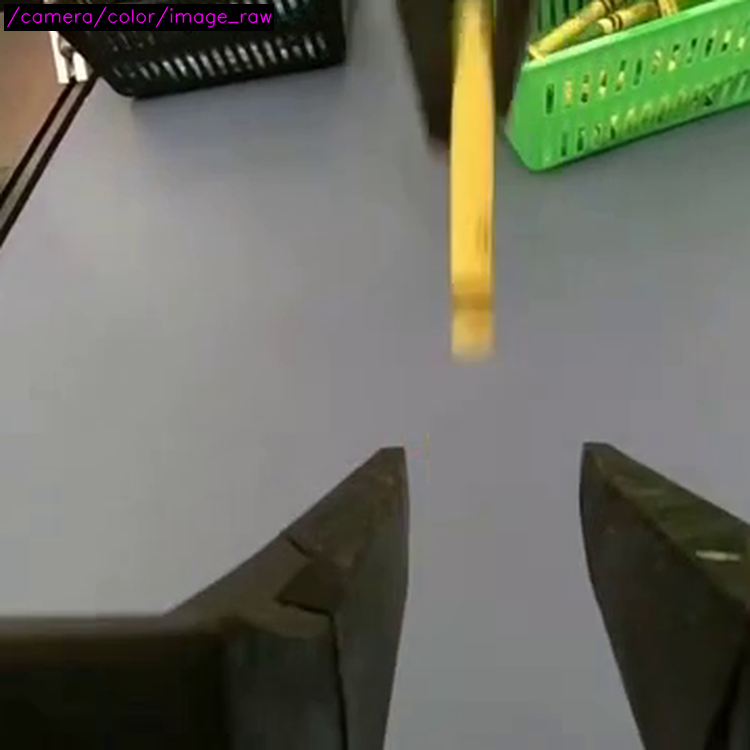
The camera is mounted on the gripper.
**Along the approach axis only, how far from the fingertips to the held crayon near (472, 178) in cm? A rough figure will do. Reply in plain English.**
Roughly 4 cm ahead of the tips.

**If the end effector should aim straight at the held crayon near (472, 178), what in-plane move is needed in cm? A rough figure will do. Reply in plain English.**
0 cm left and 4 cm up, then it's aligned.

